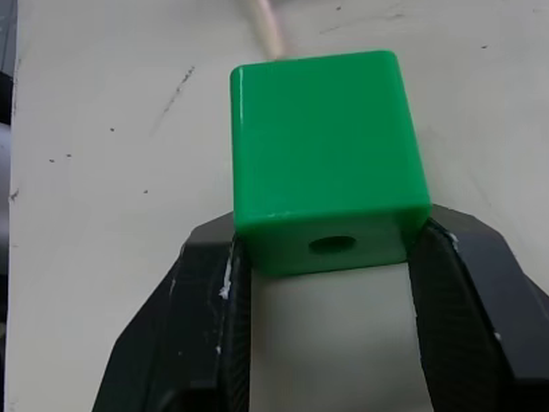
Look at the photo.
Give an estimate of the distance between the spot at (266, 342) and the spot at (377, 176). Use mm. About 38 mm.
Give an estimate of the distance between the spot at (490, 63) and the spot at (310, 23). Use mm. About 44 mm.
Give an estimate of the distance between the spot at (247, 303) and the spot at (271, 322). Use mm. About 12 mm.
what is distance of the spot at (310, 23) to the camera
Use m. 0.130 m, roughly.
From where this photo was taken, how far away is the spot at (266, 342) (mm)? 97 mm, roughly.
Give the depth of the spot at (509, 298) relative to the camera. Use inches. It's roughly 2.6 in from the lens.
